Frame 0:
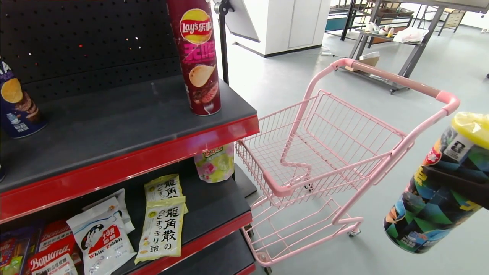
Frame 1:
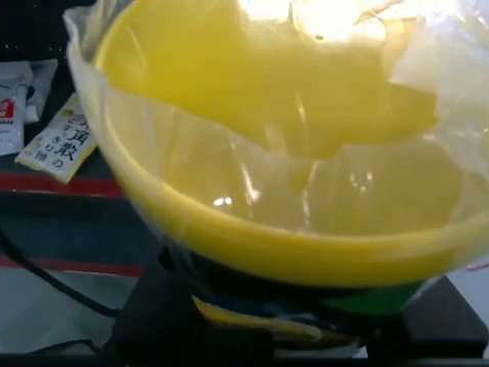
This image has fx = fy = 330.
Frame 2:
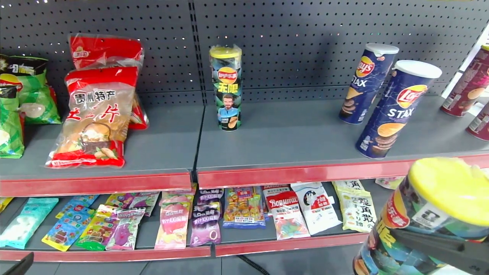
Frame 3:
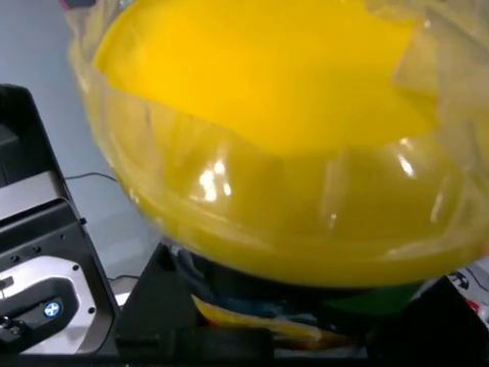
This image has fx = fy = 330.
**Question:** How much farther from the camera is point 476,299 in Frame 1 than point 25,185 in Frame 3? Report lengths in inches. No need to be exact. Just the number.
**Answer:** 21

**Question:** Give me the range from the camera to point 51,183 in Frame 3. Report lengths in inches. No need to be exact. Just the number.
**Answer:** 19

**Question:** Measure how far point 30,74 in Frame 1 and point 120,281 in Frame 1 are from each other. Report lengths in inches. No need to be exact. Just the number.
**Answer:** 24

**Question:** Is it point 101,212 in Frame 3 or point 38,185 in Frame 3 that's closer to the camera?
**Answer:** point 38,185 in Frame 3

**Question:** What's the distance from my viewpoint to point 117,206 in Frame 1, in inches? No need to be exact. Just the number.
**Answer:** 41

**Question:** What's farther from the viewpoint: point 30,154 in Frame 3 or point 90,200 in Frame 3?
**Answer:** point 90,200 in Frame 3

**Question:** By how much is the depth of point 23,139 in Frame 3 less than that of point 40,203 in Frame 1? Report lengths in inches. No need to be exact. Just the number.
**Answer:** 22

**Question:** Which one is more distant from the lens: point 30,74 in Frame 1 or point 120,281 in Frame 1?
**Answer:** point 120,281 in Frame 1

